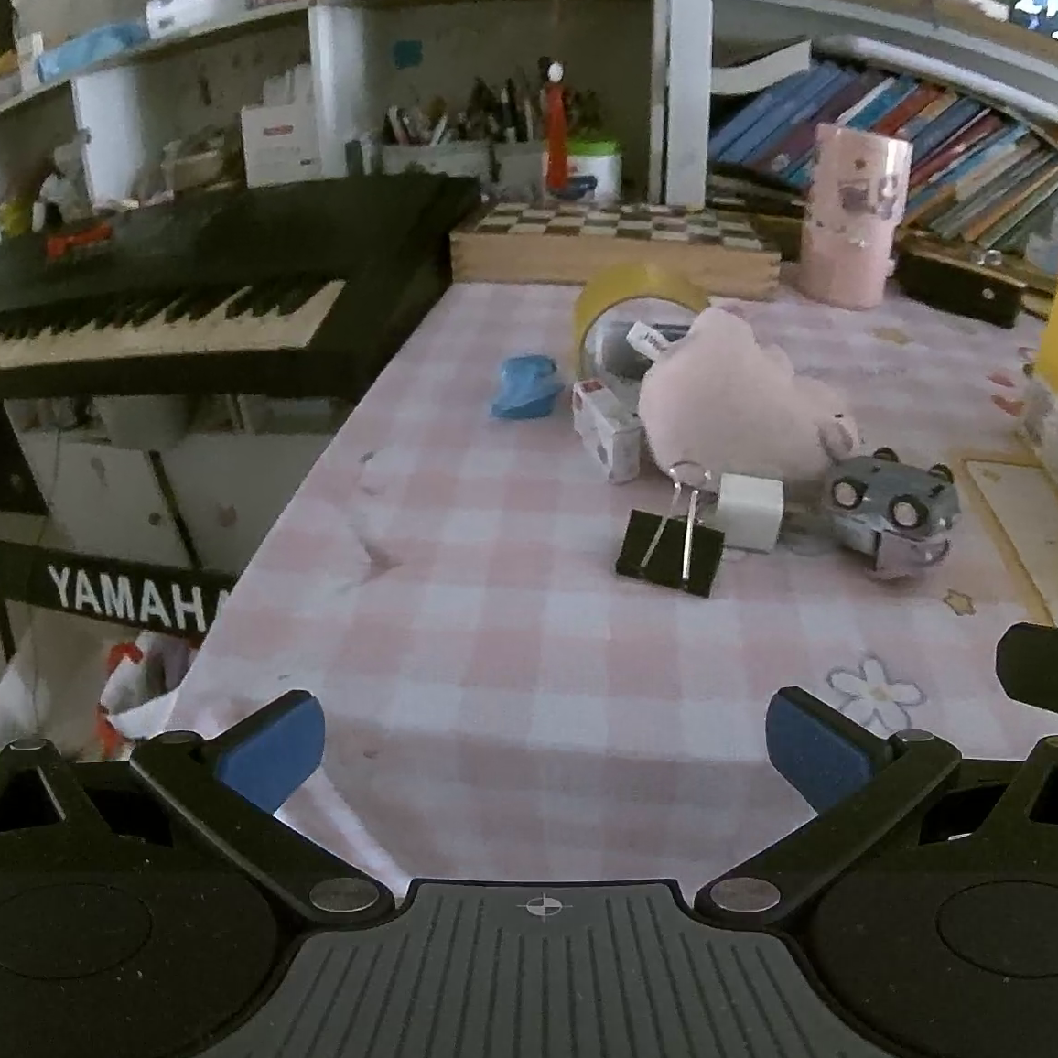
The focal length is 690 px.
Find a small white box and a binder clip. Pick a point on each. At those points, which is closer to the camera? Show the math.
Small white box: at (282, 140), depth ≈ 71.7 cm
Binder clip: at (674, 553), depth ≈ 27.8 cm
Comparison: 27.8 < 71.7
Answer: binder clip
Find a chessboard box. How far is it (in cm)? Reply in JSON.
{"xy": [511, 242], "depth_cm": 54.8}
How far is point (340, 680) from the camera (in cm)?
24.3
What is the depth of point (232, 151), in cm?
78.5
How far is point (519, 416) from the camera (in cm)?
38.3
